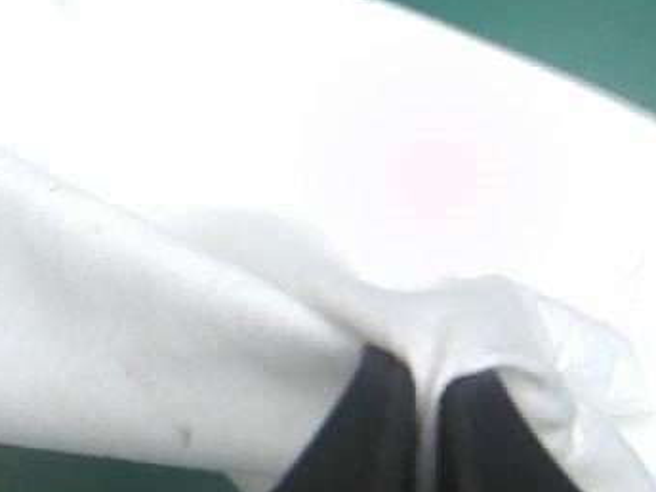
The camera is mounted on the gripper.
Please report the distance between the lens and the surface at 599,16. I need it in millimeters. It's about 372 millimetres away.
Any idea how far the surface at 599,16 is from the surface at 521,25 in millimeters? roughly 32 millimetres
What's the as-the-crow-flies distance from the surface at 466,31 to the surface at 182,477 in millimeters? 202 millimetres
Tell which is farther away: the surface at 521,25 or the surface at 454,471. The more distant is the surface at 521,25.
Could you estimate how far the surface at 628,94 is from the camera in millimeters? 361 millimetres or so.
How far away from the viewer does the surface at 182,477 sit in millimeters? I'd estimate 340 millimetres.
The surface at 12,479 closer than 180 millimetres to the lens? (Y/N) N.
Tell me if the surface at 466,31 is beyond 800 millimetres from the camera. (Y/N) N.
